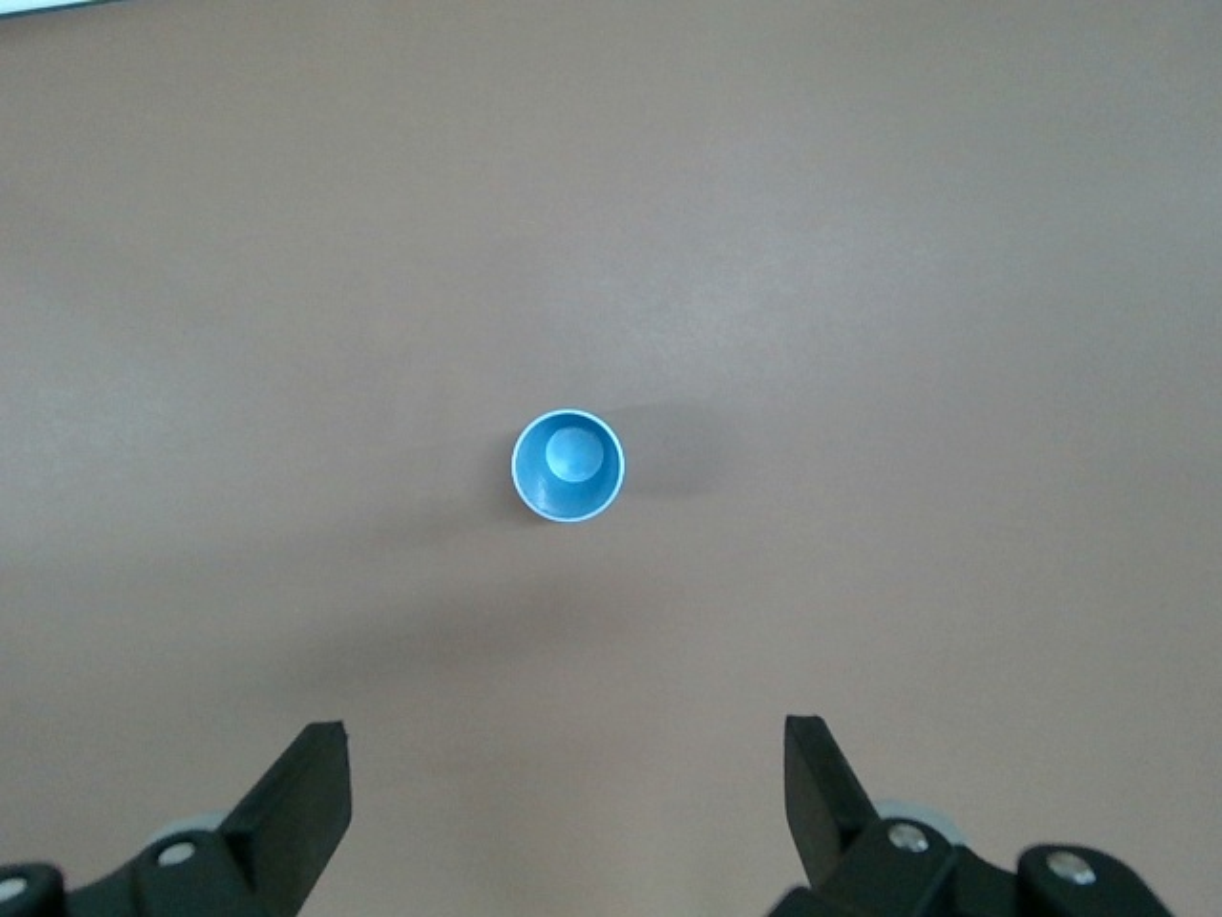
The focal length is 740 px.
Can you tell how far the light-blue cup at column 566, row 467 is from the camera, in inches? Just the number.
24
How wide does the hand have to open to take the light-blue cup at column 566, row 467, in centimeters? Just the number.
9
